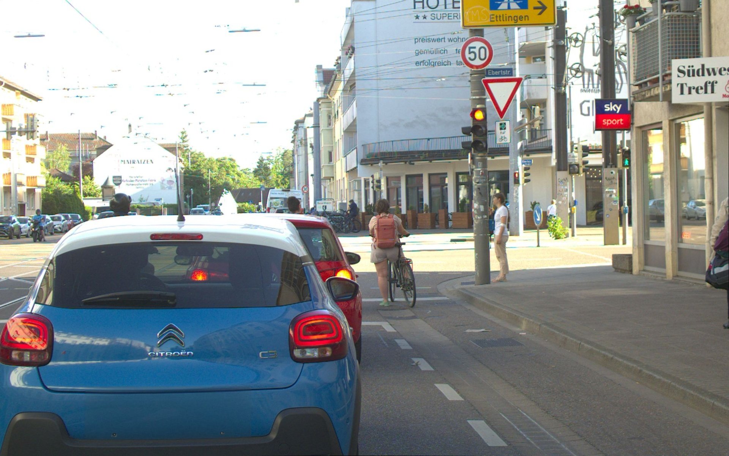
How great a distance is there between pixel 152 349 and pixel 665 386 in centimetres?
590

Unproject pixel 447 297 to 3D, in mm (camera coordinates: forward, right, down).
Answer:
(21610, 1415, 1224)

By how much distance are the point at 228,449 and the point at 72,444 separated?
65cm

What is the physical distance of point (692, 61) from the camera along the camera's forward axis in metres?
18.9

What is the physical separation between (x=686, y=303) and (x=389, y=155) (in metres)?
57.3

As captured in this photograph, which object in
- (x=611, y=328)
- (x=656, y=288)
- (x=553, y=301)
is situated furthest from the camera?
(x=656, y=288)

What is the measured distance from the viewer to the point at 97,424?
5.51 metres

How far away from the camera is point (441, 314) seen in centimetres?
1898

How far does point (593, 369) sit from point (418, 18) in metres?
63.2

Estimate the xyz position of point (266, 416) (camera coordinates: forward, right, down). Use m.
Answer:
(5.54, -0.41, 0.82)

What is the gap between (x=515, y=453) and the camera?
322 inches

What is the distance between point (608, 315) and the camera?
52.7 ft

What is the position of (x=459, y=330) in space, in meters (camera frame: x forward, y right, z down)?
(16.43, 1.23, 1.34)

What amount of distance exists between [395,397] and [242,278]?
5067 mm

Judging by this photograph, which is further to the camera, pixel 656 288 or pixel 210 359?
pixel 656 288

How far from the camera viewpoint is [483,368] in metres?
12.6

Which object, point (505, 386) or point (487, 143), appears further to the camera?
point (487, 143)

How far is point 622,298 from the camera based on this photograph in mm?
18025

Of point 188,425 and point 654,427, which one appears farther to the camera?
point 654,427

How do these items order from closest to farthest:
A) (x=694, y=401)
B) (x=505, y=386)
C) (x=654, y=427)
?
(x=654, y=427) < (x=694, y=401) < (x=505, y=386)

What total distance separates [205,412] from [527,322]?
11293 mm

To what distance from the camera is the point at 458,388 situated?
11.2 meters

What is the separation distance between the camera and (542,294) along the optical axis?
65.6ft
